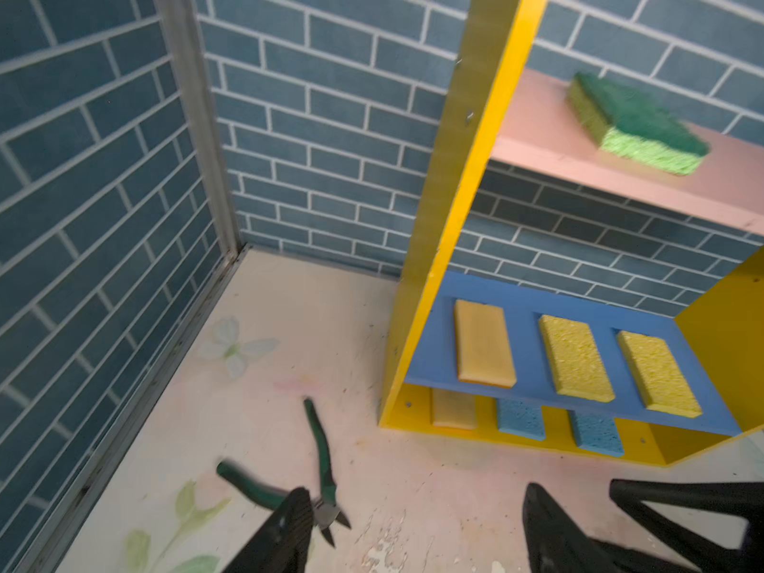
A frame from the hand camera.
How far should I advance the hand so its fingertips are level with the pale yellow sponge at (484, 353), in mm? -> 284
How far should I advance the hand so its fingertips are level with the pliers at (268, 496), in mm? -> 200
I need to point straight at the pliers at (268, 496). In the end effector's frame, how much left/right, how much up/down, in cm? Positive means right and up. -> -17.4, -27.6
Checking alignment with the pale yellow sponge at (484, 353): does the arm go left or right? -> right
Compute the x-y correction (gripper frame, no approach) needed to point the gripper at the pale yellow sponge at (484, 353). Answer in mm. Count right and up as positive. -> 96, -141
